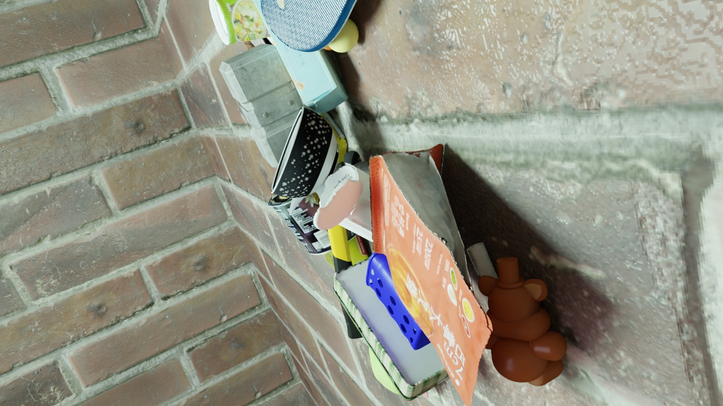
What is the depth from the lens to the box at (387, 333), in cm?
72.3
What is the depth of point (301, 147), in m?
0.654
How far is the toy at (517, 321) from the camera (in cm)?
50.4
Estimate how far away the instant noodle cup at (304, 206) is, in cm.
85.4
